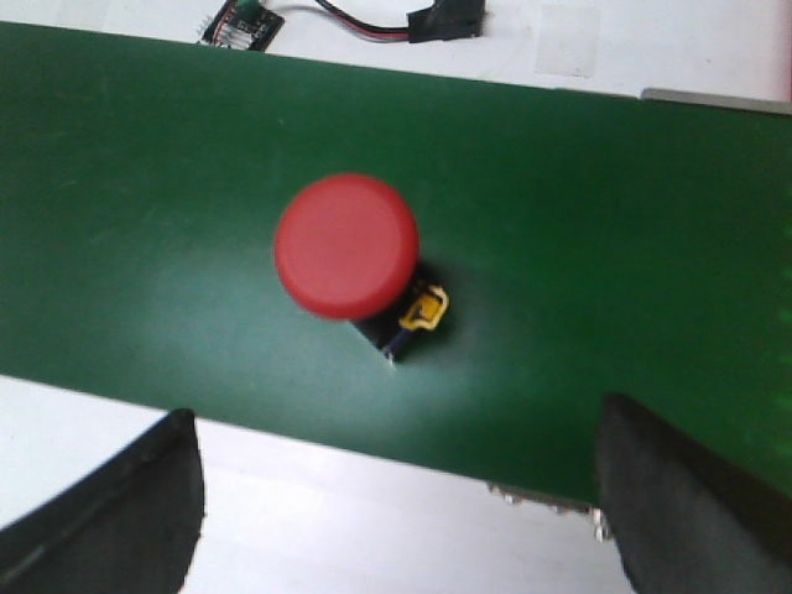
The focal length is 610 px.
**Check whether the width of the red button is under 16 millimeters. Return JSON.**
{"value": false}

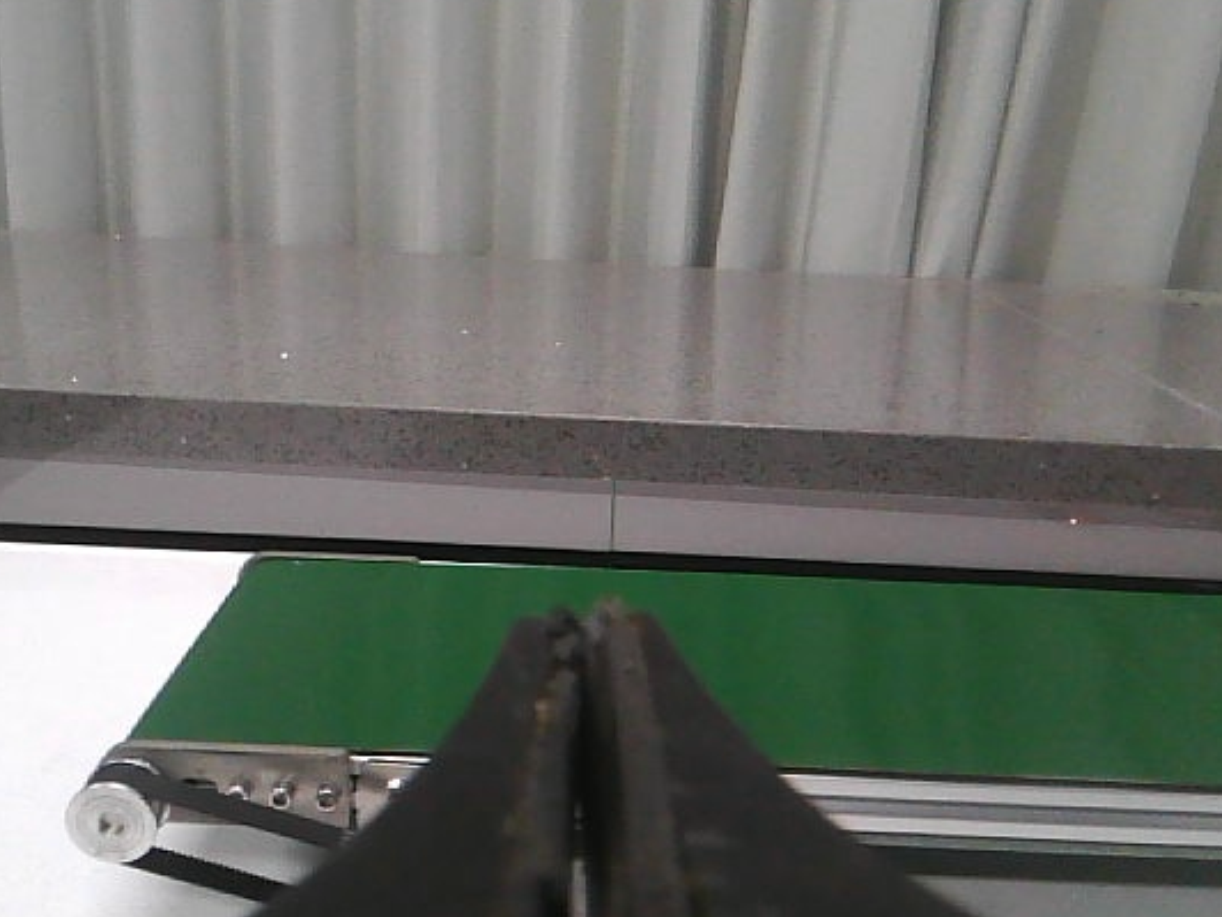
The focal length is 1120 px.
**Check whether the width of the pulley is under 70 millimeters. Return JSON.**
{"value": true}

